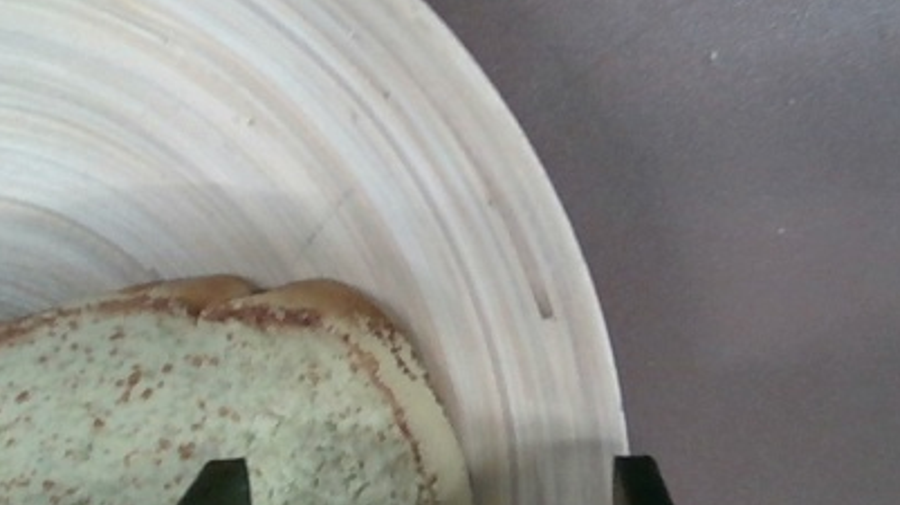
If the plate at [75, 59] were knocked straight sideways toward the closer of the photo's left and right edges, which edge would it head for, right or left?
left
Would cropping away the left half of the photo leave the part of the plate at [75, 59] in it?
no
